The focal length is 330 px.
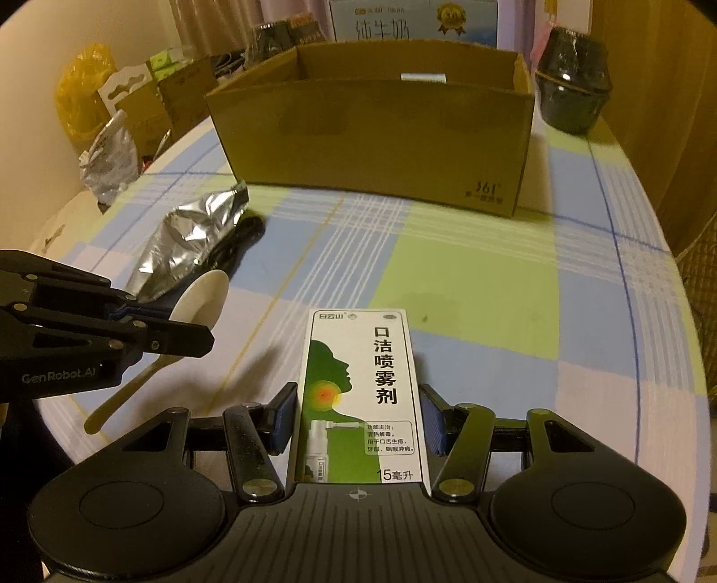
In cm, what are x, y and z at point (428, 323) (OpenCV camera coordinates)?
(5.2, 0.9, 23.9)

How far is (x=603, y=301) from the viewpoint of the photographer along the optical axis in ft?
0.752

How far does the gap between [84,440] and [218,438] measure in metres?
0.247

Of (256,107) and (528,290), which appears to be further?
(256,107)

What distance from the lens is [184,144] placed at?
1.716ft

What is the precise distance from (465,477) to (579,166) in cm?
45.8

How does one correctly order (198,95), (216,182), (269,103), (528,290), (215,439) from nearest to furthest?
1. (215,439)
2. (528,290)
3. (269,103)
4. (216,182)
5. (198,95)

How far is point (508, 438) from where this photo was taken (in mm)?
83

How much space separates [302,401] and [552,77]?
534mm

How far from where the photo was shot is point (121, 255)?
1.131 feet

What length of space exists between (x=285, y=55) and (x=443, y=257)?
38.1 centimetres

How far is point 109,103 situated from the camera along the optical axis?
0.943 meters

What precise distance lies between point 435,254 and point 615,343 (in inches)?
6.73

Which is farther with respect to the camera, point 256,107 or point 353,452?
point 256,107

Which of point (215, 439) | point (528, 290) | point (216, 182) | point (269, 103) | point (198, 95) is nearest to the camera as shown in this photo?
point (215, 439)

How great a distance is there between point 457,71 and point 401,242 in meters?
0.280

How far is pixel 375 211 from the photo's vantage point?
0.321m

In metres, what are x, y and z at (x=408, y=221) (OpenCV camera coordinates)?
(0.048, -0.083, 0.307)

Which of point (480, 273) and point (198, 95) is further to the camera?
point (198, 95)

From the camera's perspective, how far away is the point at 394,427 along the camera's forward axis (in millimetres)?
106

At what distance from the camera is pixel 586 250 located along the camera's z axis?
264 millimetres

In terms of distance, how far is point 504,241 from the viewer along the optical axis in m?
0.280

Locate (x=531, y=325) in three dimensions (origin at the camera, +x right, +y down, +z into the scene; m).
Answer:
(0.130, 0.011, 0.227)
